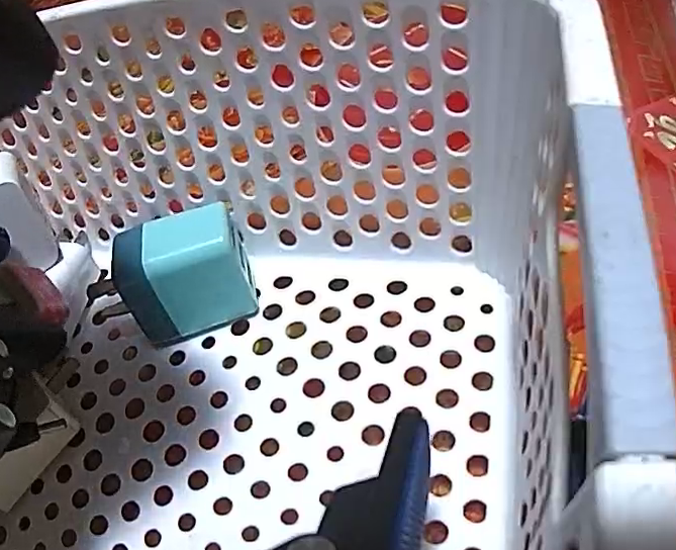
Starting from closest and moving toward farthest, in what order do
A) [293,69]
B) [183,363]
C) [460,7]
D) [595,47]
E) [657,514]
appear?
[657,514], [595,47], [460,7], [293,69], [183,363]

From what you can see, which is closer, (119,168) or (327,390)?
(327,390)

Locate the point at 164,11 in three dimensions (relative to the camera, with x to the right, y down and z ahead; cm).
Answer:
(-6.3, -8.7, 19.3)

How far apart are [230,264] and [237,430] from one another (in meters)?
0.059

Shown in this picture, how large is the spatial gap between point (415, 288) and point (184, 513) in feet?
0.397

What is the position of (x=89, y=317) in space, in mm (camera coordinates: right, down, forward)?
(-113, 19, 264)

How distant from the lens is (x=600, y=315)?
0.082 meters

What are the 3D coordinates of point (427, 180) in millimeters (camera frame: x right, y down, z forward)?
(31, -33, 217)

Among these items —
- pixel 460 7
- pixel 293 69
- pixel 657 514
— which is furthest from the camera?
pixel 293 69

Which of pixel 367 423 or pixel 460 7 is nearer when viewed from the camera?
pixel 460 7

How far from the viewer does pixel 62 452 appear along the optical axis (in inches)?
8.81

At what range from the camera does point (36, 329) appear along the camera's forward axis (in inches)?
7.86

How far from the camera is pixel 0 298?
0.638 ft

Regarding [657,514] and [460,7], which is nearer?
[657,514]

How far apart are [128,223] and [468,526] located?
0.619ft

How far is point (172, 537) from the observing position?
19.4cm

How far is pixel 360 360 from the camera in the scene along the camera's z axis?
224mm

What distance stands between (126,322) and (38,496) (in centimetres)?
8.4

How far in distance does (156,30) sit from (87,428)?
0.148 m

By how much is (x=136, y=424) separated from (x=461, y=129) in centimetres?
16.0

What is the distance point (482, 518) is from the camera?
182 millimetres

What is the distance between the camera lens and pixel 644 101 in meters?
0.314

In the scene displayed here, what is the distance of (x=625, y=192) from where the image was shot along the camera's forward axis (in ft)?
0.313
